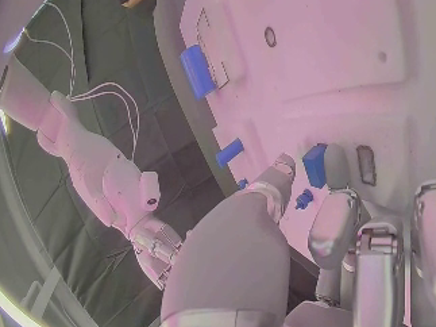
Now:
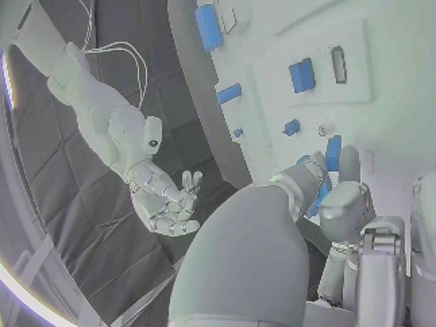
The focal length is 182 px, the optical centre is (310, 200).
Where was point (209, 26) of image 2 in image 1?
[199, 72]
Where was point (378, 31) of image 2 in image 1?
[422, 137]
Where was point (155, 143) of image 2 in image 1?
[154, 201]
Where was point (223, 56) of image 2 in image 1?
[219, 103]
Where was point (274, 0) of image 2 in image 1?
[276, 61]
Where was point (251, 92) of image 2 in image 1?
[255, 151]
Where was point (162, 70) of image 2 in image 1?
[158, 94]
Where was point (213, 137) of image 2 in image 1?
[216, 167]
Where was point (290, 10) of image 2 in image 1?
[299, 79]
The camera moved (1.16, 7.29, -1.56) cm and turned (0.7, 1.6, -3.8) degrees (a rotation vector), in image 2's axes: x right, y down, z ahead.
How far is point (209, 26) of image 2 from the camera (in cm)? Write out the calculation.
Match in image 1: (199, 72)
Lens distortion: too large to triangulate
Estimated depth: about 21.5 cm
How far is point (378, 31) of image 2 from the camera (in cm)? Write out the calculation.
Match in image 1: (422, 137)
Lens distortion: too large to triangulate
Estimated depth: about 10.3 cm
